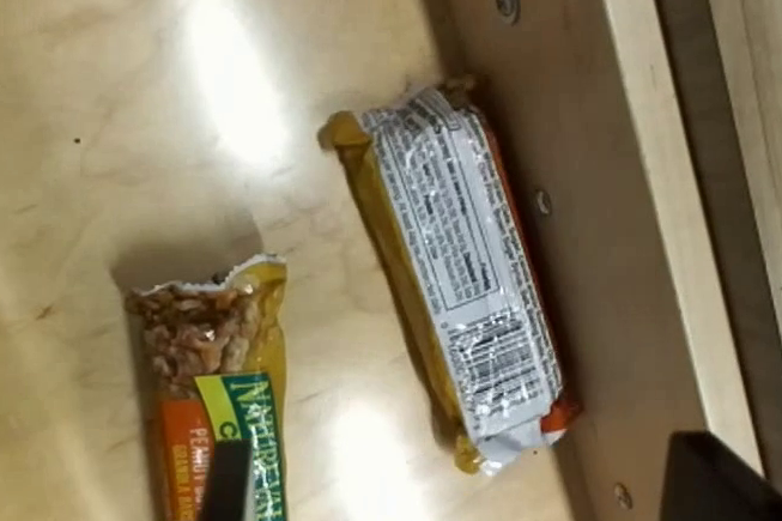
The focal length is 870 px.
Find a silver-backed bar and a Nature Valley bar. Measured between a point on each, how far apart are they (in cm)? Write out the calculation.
Silver-backed bar: at (464, 253), depth ≈ 26.9 cm
Nature Valley bar: at (208, 362), depth ≈ 26.3 cm
Offset across the image ≈ 8.5 cm
Depth offset = 26.9 - 26.3 = 0.6 cm
Straight-line distance = √(offset across the image² + depth offset²) = √(8.5² + 0.6²) = 8.5 cm
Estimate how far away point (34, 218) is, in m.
0.272
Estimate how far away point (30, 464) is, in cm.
28.6
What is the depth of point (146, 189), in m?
0.276
